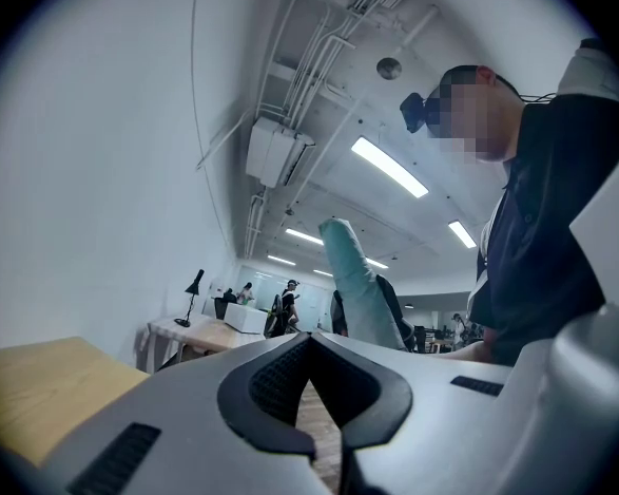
At what distance from the camera does the spot at pixel 314,269 appear?
[A] 34.1 ft
[B] 17.1 ft
[C] 135.2 ft
[D] 67.9 ft
Answer: B
Measure the straight-line distance from the spot at pixel 314,269 to the spot at pixel 322,296.
[A] 2.9 ft
[B] 0.3 ft
[C] 1.3 ft
[D] 0.6 ft
Answer: A
which one closer to camera, the spot at pixel 387,181 or the spot at pixel 250,130?
[A] the spot at pixel 387,181
[B] the spot at pixel 250,130
Answer: B
